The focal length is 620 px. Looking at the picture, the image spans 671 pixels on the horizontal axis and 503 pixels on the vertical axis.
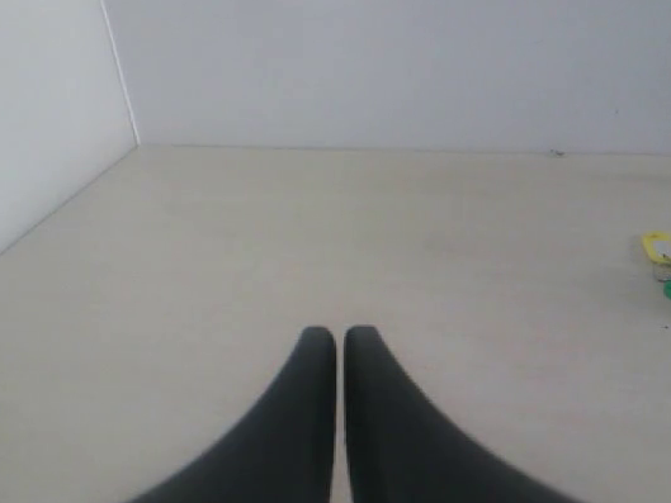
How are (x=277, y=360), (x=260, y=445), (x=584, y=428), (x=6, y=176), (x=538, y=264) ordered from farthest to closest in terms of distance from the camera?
(x=6, y=176) → (x=538, y=264) → (x=277, y=360) → (x=584, y=428) → (x=260, y=445)

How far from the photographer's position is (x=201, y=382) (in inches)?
16.33

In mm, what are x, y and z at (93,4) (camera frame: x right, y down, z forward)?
(-278, -284, 718)

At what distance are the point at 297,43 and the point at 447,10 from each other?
0.548 feet

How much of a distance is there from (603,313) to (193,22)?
536mm

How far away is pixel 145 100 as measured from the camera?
2.585ft

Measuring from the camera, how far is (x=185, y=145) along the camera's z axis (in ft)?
2.632

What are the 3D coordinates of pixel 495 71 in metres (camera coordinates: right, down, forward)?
(0.168, -0.190, 0.653)

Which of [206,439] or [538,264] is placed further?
[538,264]

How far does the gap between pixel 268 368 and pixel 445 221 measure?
23.5 cm

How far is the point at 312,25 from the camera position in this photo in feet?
2.207

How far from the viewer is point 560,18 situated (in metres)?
0.610

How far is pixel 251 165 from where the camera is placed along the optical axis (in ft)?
2.380

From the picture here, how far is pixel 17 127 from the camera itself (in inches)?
24.50

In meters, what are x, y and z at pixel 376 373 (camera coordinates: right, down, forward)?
(0.006, 0.019, 0.099)

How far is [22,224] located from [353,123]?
0.368 metres

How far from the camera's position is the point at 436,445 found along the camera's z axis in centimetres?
7.6

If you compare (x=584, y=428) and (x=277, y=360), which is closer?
(x=584, y=428)

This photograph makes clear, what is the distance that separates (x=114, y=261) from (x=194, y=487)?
1.740ft

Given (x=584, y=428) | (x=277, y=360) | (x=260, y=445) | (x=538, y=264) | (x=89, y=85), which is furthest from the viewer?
(x=89, y=85)

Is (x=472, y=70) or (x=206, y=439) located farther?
(x=472, y=70)

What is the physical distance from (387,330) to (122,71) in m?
0.524

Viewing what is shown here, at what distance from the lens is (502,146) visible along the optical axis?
69.5 cm
